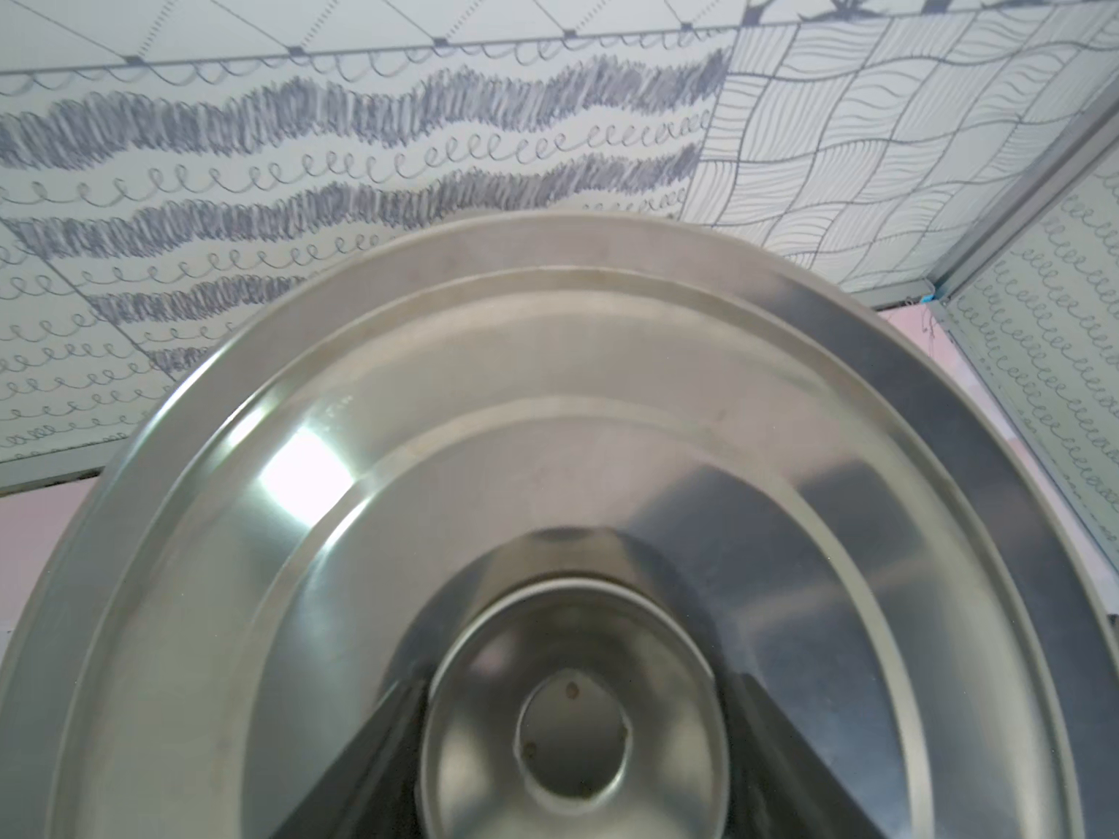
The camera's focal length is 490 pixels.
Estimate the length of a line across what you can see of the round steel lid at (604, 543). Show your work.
True span ≈ 23.9 cm
Opposite edges: (62, 543), (1064, 544)
Span in pixels = √((1064 − 62)² + (544 − 543)²) = 1002 px
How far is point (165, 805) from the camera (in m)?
0.111
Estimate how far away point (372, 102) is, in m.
0.264
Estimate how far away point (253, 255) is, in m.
0.319
